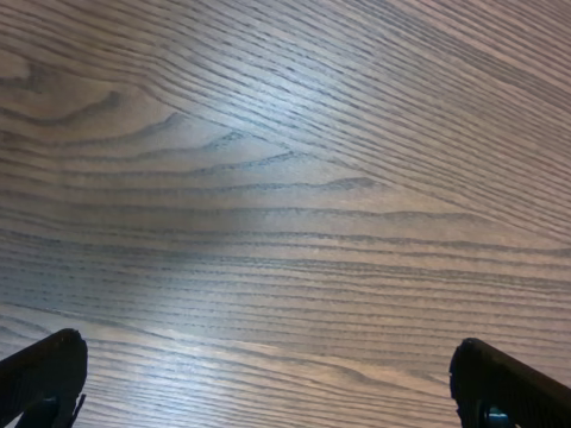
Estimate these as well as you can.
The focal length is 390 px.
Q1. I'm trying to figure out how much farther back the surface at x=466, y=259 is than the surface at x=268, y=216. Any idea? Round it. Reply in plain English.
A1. Around 0.05 m, I think.

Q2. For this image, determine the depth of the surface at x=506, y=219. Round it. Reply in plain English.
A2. The camera is 0.27 m from the surface at x=506, y=219.

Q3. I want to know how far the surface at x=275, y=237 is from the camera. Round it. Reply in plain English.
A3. Estimated at 0.22 m.

